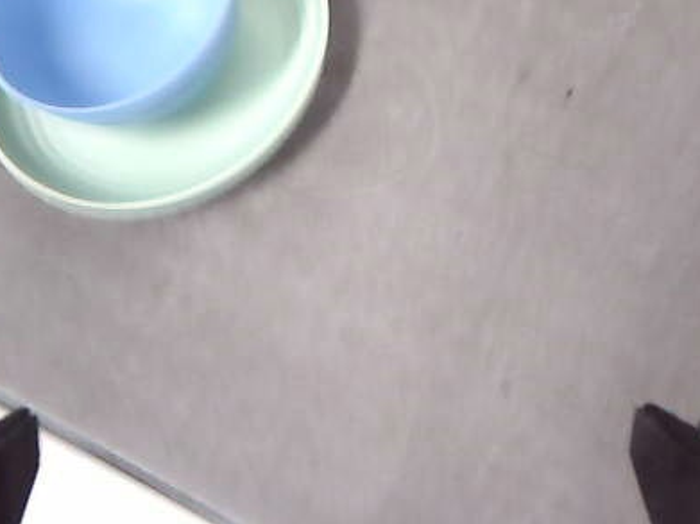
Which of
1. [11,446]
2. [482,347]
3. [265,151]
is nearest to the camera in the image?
[11,446]

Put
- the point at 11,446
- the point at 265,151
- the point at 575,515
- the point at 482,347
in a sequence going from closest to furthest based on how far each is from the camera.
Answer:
the point at 11,446, the point at 575,515, the point at 482,347, the point at 265,151

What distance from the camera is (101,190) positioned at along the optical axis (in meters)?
0.418

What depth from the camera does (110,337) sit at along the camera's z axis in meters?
0.407

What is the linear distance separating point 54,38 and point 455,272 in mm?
249

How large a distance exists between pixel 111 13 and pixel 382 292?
220mm

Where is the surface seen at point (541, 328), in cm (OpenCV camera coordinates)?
(8.8, 3.0, 37.3)

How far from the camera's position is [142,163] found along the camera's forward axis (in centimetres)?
42.4

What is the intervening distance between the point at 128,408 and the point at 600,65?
0.952ft

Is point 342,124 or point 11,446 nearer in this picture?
point 11,446

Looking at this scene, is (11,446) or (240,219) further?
(240,219)

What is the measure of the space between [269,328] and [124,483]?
9.9 centimetres

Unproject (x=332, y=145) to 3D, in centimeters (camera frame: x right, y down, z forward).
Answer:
(-0.9, -6.1, 41.7)

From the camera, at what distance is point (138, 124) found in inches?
16.36

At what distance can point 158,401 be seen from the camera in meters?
0.393

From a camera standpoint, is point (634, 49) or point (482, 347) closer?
point (482, 347)

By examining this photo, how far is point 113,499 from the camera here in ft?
1.252

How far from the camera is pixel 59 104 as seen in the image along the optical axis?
1.341ft

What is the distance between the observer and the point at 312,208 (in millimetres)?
408

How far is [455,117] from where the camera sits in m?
0.411

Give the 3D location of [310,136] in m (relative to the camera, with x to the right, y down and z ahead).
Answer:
(-0.021, -0.066, 0.421)

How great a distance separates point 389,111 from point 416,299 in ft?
0.334

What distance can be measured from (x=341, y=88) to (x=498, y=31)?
3.44 inches
